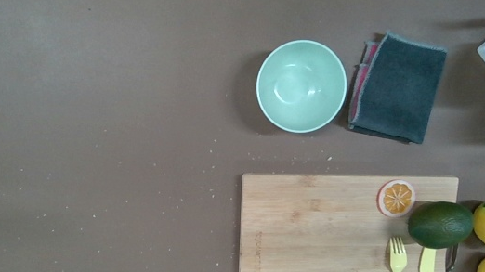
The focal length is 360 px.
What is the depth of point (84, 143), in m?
0.527
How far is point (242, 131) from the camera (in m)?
0.530
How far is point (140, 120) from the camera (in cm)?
52.3
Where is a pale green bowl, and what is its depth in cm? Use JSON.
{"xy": [300, 82], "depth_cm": 50.6}
